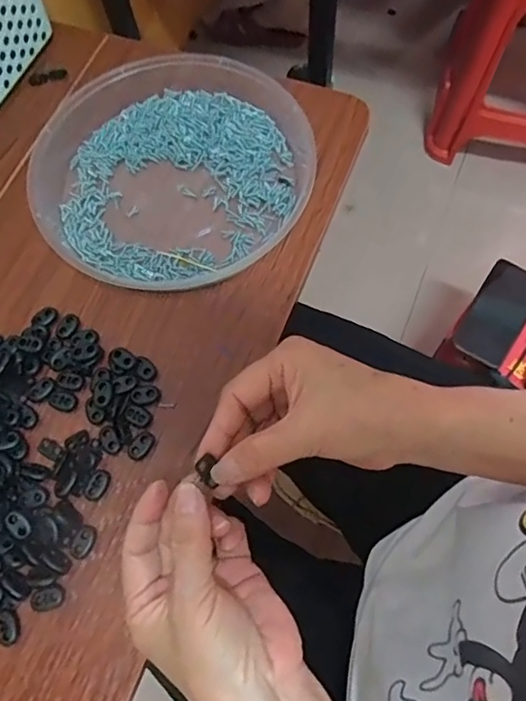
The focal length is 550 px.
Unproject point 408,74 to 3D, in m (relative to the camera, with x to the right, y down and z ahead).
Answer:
(0.328, -0.623, 1.244)

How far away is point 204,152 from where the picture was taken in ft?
1.62

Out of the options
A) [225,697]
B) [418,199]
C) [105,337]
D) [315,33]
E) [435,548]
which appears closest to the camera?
[225,697]

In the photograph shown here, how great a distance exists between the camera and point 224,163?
1.601 ft

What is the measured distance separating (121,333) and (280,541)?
253mm

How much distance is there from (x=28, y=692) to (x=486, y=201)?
1.11 meters

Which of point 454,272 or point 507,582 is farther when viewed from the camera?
point 454,272

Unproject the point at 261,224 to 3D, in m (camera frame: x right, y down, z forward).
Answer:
(-0.002, -0.107, 0.466)

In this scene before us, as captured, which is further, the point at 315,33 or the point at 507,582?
the point at 315,33

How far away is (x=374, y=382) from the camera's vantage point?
29.1cm

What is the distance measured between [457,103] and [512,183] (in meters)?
0.19

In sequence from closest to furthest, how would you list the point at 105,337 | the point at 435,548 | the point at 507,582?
1. the point at 507,582
2. the point at 435,548
3. the point at 105,337

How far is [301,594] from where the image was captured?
503 mm

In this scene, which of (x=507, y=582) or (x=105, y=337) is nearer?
(x=507, y=582)

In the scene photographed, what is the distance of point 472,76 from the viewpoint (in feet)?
3.31

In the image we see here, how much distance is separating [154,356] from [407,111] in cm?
101.2

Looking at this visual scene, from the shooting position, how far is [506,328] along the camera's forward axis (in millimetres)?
831

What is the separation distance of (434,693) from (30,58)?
62.1cm

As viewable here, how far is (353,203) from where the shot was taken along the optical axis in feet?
3.63

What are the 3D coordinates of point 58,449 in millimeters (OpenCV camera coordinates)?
(-151, 73, 407)

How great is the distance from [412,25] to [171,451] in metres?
1.46

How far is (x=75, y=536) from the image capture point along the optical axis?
0.38 metres

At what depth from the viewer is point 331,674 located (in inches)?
18.38
